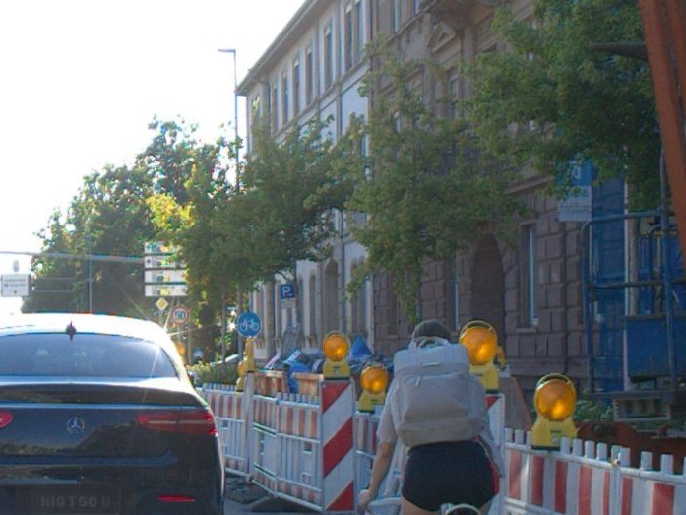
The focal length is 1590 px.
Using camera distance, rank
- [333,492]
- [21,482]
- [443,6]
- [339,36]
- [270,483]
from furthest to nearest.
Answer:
1. [339,36]
2. [443,6]
3. [270,483]
4. [333,492]
5. [21,482]

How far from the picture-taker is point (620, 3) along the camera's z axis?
16.5 metres

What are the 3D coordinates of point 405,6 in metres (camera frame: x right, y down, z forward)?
(1.56, -6.17, 42.13)

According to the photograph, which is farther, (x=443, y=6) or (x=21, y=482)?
(x=443, y=6)

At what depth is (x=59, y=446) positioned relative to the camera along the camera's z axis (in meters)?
9.05

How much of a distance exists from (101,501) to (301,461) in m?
5.92

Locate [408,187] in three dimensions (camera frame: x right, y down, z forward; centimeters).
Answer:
(100, -103, 2518)

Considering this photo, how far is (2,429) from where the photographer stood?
906 cm

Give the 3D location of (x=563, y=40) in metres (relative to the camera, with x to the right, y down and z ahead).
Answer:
(2.18, -2.07, 16.58)

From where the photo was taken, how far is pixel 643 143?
1648 centimetres

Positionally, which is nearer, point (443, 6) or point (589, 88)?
point (589, 88)

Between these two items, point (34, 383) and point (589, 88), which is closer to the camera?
point (34, 383)

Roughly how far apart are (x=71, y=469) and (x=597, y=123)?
9313 mm

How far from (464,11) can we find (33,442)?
2756 centimetres

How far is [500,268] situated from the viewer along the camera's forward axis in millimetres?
35666

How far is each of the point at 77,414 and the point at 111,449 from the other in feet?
0.93

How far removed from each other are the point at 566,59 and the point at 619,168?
6.85 ft

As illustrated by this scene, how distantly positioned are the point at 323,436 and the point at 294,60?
4594cm

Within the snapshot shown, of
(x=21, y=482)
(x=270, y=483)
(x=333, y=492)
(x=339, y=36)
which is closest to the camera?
(x=21, y=482)

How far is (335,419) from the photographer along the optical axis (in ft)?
42.6

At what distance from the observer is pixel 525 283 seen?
32286 millimetres

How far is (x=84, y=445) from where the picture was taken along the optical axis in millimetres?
8851

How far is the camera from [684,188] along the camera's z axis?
9.57 meters
